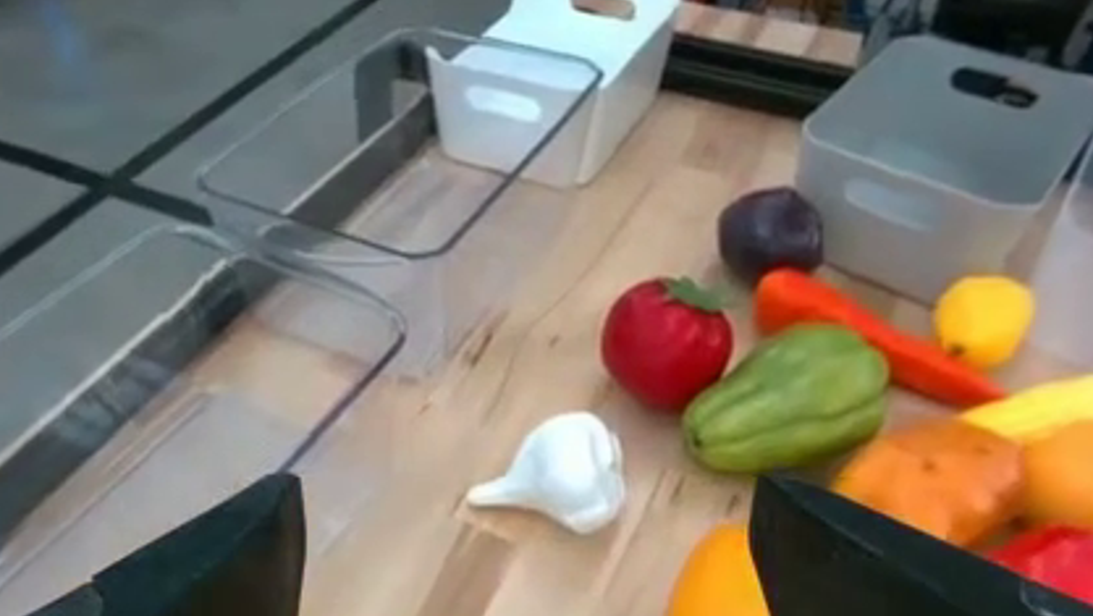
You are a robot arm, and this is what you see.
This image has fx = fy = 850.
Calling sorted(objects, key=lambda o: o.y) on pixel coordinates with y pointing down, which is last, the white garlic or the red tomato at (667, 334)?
the white garlic
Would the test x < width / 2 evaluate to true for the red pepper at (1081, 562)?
no
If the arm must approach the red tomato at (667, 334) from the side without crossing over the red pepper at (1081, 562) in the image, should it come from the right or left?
left
